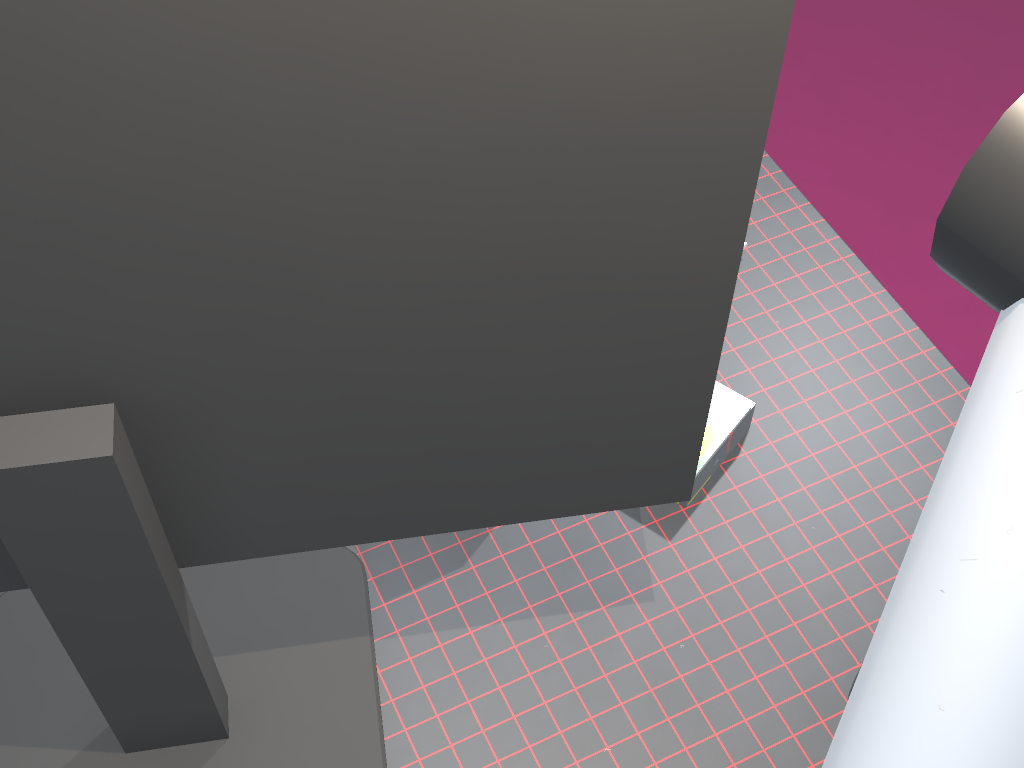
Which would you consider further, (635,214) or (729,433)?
(729,433)

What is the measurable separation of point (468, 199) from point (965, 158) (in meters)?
1.829

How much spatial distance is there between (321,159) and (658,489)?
0.268 m

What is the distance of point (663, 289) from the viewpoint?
20.31 inches

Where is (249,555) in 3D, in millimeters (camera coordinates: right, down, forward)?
(-123, 81, 621)

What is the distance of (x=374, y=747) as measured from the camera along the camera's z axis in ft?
2.335

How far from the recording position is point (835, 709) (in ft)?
2.419

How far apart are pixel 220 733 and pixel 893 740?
0.459 metres

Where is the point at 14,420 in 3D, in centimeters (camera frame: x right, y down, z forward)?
(-19.2, 1.4, 51.0)

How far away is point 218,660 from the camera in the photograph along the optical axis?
2.435 ft

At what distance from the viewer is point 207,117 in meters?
0.415

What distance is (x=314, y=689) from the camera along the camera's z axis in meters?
0.732

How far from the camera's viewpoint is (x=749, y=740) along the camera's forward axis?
726 millimetres

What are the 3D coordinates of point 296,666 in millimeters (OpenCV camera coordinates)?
(-121, 158, 740)

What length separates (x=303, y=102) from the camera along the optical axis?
0.416 meters

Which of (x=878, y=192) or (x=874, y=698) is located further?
(x=878, y=192)

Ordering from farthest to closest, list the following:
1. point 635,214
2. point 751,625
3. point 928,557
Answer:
point 751,625 > point 635,214 > point 928,557

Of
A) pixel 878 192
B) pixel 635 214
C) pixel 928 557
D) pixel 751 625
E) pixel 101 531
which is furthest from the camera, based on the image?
pixel 878 192

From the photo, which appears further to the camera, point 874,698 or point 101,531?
point 101,531

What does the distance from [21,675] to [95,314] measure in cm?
34.3

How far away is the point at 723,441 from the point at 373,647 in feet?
0.807

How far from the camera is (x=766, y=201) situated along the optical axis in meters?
0.981

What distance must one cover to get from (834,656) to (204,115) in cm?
50.4
